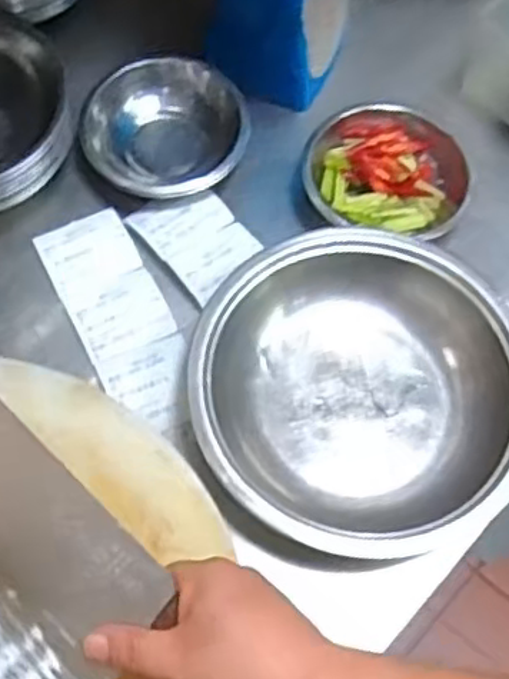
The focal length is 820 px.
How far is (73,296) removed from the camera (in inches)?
27.15

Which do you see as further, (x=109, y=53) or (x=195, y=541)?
(x=109, y=53)

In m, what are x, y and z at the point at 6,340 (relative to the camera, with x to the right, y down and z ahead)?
(-0.207, 0.001, 0.670)

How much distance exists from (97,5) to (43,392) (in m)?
0.458

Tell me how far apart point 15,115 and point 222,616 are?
503 mm

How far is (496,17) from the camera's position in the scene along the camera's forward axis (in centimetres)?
73.9

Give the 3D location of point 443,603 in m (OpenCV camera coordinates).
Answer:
(0.306, 0.430, 1.332)

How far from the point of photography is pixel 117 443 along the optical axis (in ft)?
1.801

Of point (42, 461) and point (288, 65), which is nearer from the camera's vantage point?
point (42, 461)

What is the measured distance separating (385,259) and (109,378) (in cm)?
24.3

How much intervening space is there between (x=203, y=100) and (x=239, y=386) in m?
0.274

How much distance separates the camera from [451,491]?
2.098 ft

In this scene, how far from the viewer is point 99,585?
1.461 ft

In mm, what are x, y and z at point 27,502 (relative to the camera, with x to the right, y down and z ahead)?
(-129, 93, 453)

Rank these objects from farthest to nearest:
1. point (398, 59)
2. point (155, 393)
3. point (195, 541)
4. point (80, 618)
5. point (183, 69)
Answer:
point (398, 59), point (183, 69), point (155, 393), point (195, 541), point (80, 618)

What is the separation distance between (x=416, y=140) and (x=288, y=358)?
0.246 metres

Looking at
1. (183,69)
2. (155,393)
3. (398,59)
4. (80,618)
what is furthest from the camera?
(398,59)

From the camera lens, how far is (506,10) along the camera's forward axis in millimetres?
732

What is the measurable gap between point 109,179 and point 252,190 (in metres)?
0.129

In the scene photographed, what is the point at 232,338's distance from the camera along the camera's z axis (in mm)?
644

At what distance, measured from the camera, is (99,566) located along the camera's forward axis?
448 millimetres

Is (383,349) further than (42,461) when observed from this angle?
Yes

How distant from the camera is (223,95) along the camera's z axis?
74.7 centimetres
